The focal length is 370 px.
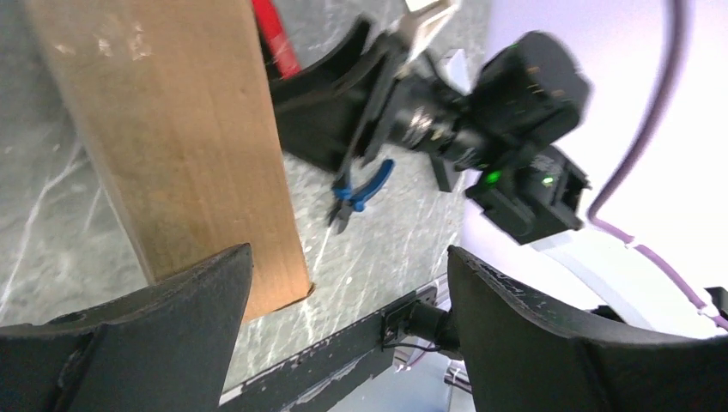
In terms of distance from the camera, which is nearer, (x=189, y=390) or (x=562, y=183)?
(x=189, y=390)

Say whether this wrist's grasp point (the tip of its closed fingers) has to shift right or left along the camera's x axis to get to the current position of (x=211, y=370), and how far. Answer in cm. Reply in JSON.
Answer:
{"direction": "left", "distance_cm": 4.0}

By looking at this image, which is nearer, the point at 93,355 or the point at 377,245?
the point at 93,355

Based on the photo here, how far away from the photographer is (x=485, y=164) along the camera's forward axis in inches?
12.14

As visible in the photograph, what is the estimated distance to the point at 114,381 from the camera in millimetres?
68

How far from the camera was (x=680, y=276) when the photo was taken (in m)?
0.33

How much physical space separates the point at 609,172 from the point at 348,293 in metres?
0.59

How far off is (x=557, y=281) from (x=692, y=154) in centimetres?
34.2

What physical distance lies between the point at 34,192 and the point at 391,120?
23.5 cm

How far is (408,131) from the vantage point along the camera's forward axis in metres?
0.28

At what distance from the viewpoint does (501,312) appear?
9.0 centimetres

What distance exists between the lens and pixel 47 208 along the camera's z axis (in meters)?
0.24

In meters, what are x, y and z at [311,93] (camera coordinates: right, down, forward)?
(-0.035, -0.078, 0.252)

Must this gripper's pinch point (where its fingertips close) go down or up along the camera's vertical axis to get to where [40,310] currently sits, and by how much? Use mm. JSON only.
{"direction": "down", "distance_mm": 50}

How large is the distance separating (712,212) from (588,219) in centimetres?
55.3

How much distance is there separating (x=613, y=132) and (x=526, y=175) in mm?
581

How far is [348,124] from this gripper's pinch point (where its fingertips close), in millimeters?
132

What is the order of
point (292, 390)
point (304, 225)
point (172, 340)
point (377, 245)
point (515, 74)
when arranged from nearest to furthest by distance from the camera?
1. point (172, 340)
2. point (515, 74)
3. point (304, 225)
4. point (292, 390)
5. point (377, 245)

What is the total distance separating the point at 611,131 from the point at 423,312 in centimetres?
51.6

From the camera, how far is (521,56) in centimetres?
23.0

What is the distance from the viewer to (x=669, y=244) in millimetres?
691

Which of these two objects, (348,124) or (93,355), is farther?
(348,124)

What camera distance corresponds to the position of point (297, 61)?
385mm

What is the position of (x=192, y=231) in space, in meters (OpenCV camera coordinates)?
(-0.069, 0.009, 0.151)

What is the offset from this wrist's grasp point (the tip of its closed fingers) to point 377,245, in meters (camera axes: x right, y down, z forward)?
(0.028, 0.040, 0.423)

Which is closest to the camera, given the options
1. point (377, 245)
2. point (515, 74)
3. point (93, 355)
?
point (93, 355)

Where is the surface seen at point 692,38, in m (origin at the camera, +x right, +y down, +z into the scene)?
(0.584, -0.302, 0.651)
